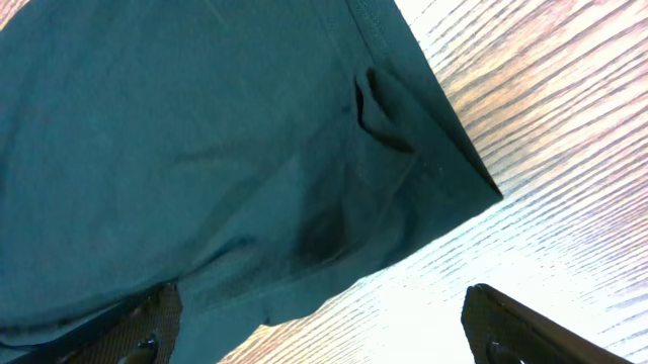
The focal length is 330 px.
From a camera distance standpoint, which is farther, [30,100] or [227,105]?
[30,100]

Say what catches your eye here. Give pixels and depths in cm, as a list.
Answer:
- pale wood-grain table [566,152]: 17.9 cm

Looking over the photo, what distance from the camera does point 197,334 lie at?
266mm

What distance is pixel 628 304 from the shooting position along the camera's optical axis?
0.193m

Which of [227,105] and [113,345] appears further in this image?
[227,105]

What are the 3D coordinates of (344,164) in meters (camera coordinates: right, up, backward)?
(0.015, 0.010, -0.207)

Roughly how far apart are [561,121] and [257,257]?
8.11 inches

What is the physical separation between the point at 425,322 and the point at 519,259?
0.074 meters

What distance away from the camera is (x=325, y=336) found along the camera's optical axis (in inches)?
9.68

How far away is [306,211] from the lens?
222mm

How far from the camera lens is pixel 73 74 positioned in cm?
23.3

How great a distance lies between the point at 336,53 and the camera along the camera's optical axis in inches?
7.52

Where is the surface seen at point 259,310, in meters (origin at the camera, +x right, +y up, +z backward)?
(-0.046, -0.098, -0.247)

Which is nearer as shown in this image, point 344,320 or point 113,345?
point 113,345

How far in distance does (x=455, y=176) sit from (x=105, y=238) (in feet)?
0.888

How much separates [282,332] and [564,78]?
24.7cm

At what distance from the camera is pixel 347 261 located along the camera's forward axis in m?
0.220

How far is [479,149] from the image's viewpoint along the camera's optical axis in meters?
0.188
